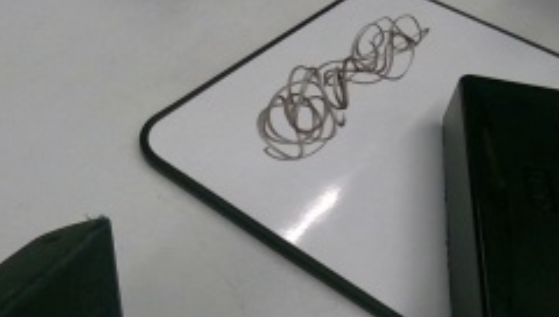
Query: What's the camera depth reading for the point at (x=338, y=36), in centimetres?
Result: about 27.6 cm
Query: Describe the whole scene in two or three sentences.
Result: A white board with rounded corners and a dark rim rests on a pale grey surface, and a looping dark scribble runs across its upper part. A bright reflection of light shows on the board below the scribble. A black block-like object is at the right edge, and a dark angular shape pokes in at the lower left.
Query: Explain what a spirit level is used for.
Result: A spirit level is used to check whether a surface is perfectly horizontal or vertical.
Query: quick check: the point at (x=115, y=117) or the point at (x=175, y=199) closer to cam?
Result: the point at (x=175, y=199)
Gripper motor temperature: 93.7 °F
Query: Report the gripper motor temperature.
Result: 93.7 °F
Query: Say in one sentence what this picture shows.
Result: A white board with a dark border and a tangled dark scribble on it lies on a pale surface, with dark blocky objects at the left and right edges.
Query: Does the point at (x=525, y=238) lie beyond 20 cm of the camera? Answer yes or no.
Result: no
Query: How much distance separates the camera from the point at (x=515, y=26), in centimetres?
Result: about 30.7 cm
